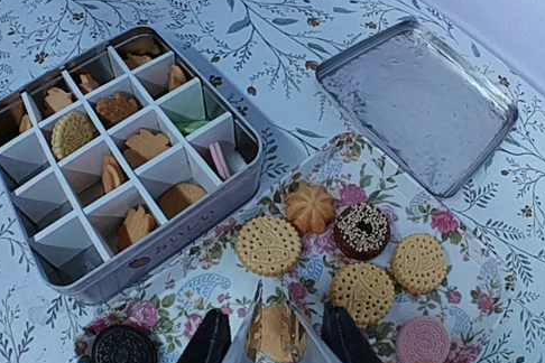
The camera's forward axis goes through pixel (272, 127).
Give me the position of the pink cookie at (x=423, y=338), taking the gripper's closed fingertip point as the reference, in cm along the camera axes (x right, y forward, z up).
(11.1, 14.4, -10.5)

